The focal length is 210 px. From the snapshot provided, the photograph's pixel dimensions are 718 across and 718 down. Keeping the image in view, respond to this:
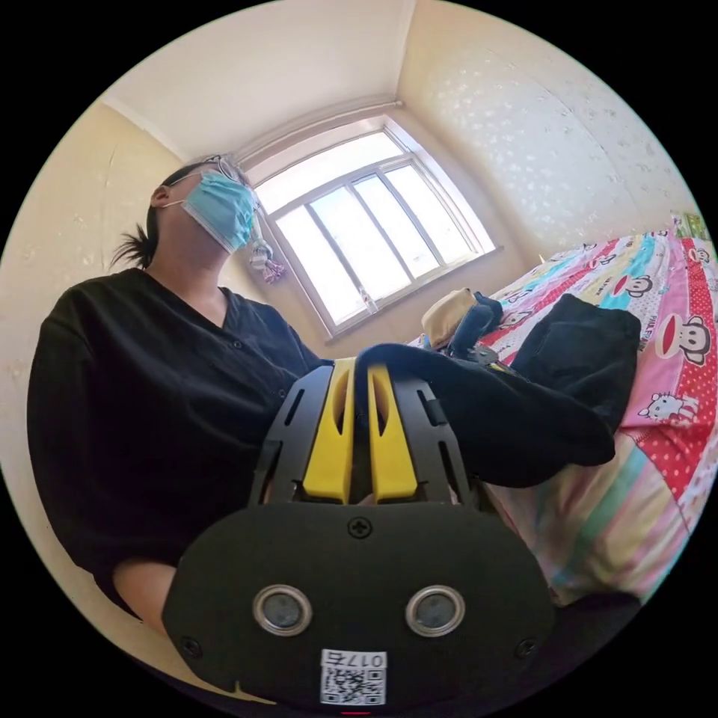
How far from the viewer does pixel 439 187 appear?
66.02 inches

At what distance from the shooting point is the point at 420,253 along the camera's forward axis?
6.177 feet

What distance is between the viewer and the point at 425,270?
1.911 metres

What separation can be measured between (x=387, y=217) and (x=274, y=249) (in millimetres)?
1175

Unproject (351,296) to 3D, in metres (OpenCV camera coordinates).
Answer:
(-0.072, -0.670, 1.966)

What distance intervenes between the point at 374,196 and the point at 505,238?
1.420 metres

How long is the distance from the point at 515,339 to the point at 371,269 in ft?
5.425

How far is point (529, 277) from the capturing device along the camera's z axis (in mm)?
1100

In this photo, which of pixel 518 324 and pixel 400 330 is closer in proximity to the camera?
pixel 518 324

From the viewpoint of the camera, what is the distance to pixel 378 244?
186.6 centimetres

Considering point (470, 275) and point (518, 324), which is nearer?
point (518, 324)

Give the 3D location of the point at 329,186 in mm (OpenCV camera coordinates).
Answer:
(-309, -1903, 1737)

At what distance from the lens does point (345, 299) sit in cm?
197.3

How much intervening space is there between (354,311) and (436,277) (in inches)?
33.06

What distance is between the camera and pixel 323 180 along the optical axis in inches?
68.37

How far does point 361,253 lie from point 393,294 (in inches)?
20.54

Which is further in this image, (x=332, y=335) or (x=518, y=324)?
(x=332, y=335)

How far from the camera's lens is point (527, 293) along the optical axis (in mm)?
866

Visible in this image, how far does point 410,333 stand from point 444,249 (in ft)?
3.316

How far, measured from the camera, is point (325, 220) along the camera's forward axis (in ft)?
5.987

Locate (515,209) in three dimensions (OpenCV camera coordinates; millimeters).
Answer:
(1497, -1488, 1305)
